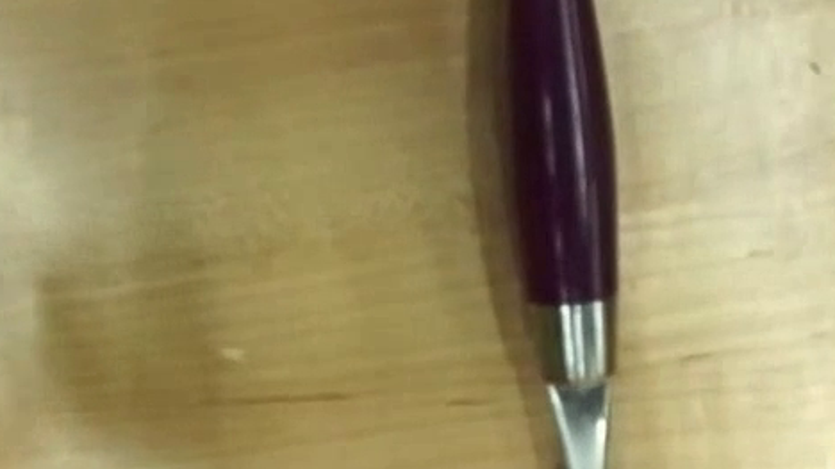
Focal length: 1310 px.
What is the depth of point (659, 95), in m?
0.189
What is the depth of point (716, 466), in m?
0.208
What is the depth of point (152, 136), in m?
0.183
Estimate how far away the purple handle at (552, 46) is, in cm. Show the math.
Physical size ≈ 1.2 cm
Edge pixels: (510, 49), (597, 43)
Size in the image = √((597 - 510)² + (49 - 43)²) = 87 px
Distance from the camera = focal length · physical size / size in the image = 1310 · 1.2 / 87 = 18.1 cm
